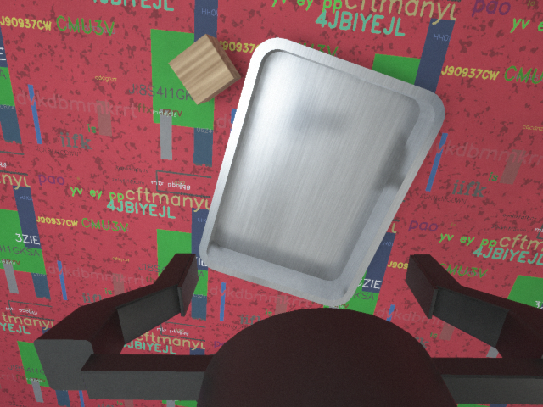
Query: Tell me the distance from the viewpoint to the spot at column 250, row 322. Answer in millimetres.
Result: Approximately 387 millimetres.
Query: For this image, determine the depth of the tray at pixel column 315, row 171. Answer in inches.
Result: Approximately 12.2 inches.
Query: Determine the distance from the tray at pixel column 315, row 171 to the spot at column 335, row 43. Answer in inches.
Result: Approximately 4.3 inches.
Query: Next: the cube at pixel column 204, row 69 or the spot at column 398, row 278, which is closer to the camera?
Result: The cube at pixel column 204, row 69.
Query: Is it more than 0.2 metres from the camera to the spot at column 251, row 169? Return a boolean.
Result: True
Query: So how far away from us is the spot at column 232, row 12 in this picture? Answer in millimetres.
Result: Approximately 268 millimetres.
